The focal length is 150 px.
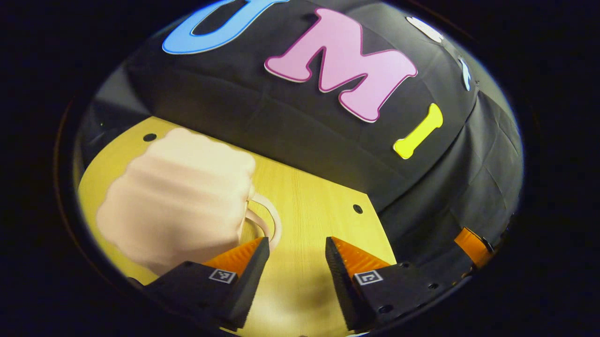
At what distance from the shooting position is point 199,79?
241mm

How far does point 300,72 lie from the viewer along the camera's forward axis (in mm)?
271

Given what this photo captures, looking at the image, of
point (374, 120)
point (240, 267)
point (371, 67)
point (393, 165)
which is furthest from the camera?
point (393, 165)

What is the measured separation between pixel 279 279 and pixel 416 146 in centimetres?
62.7

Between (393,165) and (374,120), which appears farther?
(393,165)

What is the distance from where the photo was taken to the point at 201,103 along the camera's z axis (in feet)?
0.967

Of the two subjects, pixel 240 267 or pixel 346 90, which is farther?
pixel 346 90

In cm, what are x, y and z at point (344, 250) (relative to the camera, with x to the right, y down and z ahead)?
(3.4, 7.3, 10.6)

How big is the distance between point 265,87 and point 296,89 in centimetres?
7.4

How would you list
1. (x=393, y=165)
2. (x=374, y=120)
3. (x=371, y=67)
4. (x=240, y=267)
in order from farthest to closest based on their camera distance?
(x=393, y=165) → (x=374, y=120) → (x=371, y=67) → (x=240, y=267)

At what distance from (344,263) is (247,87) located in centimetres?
40.1

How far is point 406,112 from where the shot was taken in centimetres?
34.5

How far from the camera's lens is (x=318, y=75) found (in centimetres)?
28.0

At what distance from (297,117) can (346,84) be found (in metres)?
0.160

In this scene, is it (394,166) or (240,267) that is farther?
(394,166)

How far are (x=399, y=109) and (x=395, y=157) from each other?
0.221m

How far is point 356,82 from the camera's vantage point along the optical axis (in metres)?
0.288

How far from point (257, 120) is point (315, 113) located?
6.06 inches

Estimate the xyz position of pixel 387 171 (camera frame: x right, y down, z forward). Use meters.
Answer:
(0.340, -0.002, 0.549)

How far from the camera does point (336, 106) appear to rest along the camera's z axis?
0.347 metres

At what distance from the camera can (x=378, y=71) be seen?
255mm

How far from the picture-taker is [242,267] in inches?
3.01

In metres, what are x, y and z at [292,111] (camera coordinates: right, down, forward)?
(-0.027, -0.172, 0.357)
